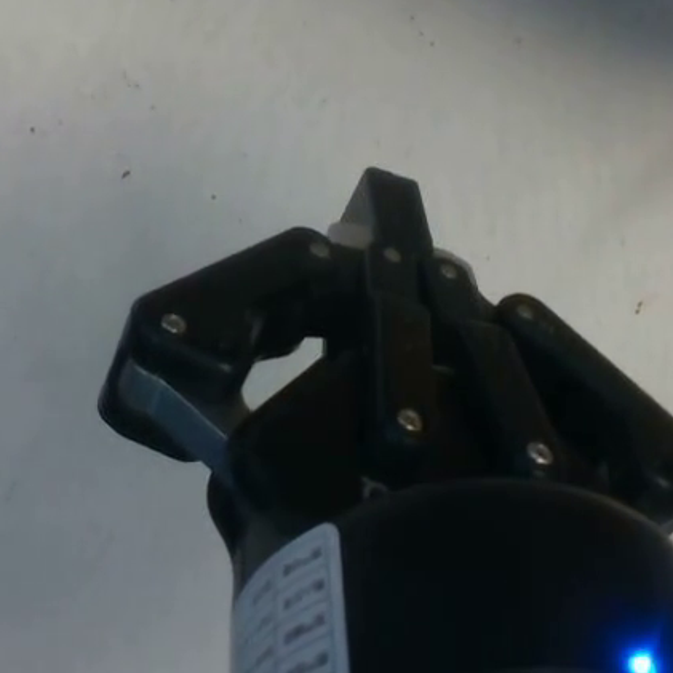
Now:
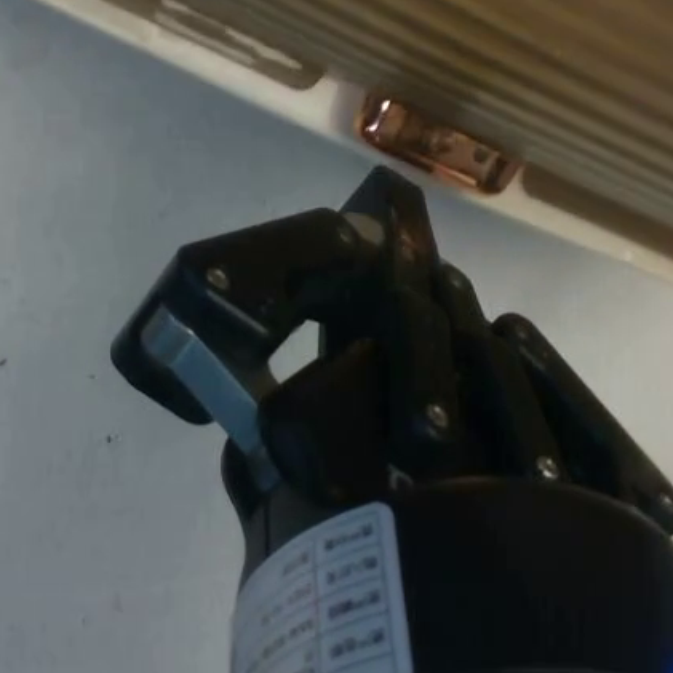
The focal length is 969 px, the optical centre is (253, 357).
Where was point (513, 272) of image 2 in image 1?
[661, 120]
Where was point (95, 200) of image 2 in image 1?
[237, 3]
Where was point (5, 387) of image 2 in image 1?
[126, 201]
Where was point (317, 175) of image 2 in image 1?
out of view
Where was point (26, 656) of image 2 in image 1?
[120, 480]
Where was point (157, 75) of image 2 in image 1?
out of view
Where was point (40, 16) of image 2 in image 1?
out of view
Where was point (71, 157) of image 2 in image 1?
out of view
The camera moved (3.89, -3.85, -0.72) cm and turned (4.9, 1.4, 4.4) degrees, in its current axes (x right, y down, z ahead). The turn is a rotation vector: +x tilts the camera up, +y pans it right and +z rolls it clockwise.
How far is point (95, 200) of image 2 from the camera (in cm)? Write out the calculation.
Match in image 1: (237, 3)
Lens distortion: small
Without the rotation = (237, 3) rotated by (-4.9, -1.4, -4.4) degrees = (191, 97)
Parallax in y = 97 - 200 = -103 px
Pixels from centre = 97 - 357 = -260 px
Depth = (focal length · move down - pixels from centre · move ahead) / parallax = (969 · (-3.85) - (-260) · (-0.72)) / (-103) = (-3730.65 - 187.2) / (-103) = -3917.85 / (-103) = 38.0 cm
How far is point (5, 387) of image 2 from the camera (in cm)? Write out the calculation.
Match in image 1: (126, 201)
Lens distortion: small
Without the rotation = (126, 201) rotated by (-4.9, -1.4, -4.4) degrees = (95, 296)
Parallax in y = 296 - 387 = -91 px
Pixels from centre = 296 - 357 = -61 px
Depth = (focal length · move down - pixels from centre · move ahead) / parallax = (969 · (-3.85) - (-61) · (-0.72)) / (-91) = (-3730.65 - 43.92) / (-91) = -3774.57 / (-91) = 41.5 cm
